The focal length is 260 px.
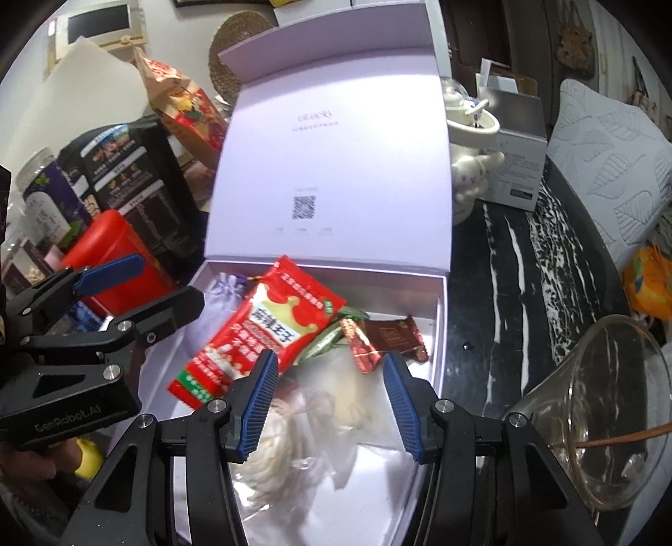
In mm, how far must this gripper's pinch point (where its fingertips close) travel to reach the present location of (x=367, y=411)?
61

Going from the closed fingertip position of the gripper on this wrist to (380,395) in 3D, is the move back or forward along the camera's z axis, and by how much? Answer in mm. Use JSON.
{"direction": "forward", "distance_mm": 34}

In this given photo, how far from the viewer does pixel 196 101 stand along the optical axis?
0.20 metres

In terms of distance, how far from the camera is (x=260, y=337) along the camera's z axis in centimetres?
16.7

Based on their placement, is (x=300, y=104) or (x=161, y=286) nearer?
(x=300, y=104)

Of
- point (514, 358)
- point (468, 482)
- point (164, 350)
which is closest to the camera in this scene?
point (468, 482)

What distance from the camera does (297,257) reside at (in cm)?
19.7

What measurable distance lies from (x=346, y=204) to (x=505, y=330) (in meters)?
0.17

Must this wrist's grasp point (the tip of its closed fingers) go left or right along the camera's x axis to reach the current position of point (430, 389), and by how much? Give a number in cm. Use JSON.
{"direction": "right", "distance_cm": 3.6}

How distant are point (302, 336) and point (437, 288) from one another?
9.9 centimetres

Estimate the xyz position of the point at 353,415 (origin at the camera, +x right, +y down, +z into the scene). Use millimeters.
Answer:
(15, 87, 159)

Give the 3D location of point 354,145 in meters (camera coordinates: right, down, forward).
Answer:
(0.019, -0.110, 0.179)

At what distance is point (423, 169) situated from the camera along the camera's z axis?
0.529ft

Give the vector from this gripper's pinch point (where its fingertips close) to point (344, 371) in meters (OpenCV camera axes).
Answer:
(0.008, 0.021, 0.039)

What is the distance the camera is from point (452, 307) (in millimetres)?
208

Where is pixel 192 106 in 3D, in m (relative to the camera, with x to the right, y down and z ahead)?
(-0.149, -0.194, 0.198)

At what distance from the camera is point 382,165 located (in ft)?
0.56

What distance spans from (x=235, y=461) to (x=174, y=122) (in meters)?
0.29

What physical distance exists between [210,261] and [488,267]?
10.84 inches

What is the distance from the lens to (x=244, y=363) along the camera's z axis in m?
0.16

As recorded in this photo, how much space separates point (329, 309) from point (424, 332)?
7.8cm

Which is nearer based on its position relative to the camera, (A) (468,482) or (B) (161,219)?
(A) (468,482)

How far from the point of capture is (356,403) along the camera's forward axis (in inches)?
6.33

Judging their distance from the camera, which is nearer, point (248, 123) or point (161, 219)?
point (248, 123)

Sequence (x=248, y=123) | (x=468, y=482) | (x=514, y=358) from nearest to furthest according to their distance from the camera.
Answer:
(x=468, y=482)
(x=514, y=358)
(x=248, y=123)

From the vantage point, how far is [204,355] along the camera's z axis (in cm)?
15.5

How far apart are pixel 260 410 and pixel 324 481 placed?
4.21 inches
